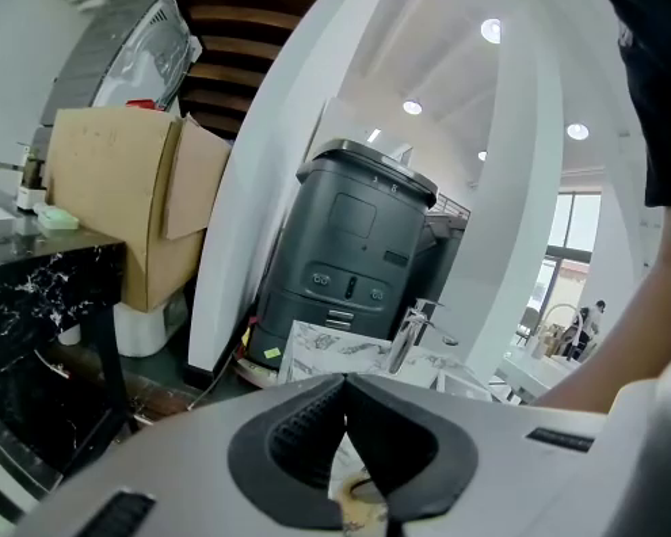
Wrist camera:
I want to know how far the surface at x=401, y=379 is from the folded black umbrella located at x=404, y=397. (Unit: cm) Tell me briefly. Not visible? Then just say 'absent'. absent
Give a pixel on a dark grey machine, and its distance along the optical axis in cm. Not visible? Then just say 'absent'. x=355, y=250, 72.8 cm
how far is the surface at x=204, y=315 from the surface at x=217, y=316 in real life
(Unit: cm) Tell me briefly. About 4.8 cm apart.
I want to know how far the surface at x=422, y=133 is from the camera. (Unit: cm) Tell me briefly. About 445.0 cm from the camera.
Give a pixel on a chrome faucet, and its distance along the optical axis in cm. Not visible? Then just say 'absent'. x=416, y=324, 38.3 cm
